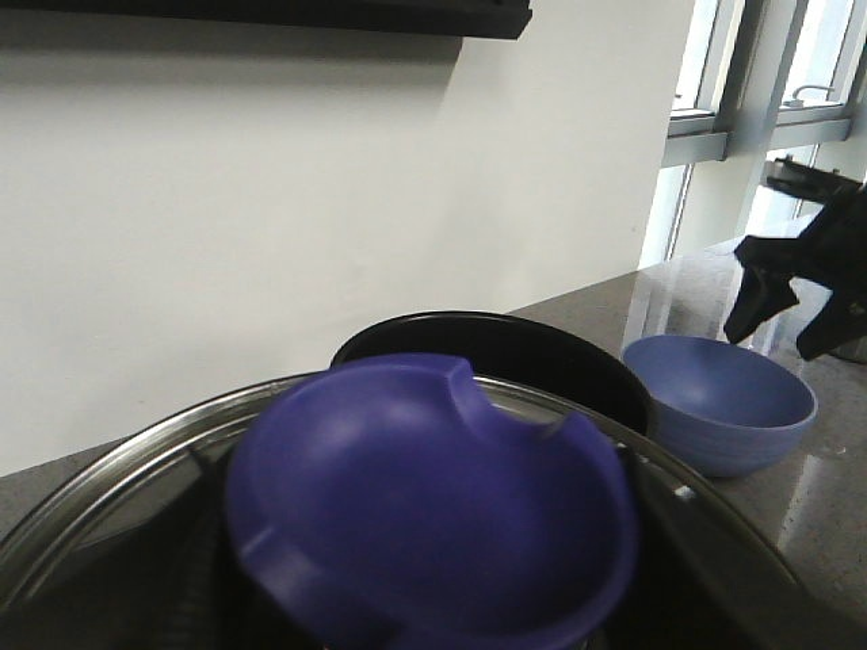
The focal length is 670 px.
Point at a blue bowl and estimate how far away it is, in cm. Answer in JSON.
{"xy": [718, 398], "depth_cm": 59.1}
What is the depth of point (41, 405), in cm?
45.7
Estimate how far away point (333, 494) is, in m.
0.105
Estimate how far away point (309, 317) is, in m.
0.579
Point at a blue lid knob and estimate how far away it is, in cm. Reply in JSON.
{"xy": [427, 508], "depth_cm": 10.5}
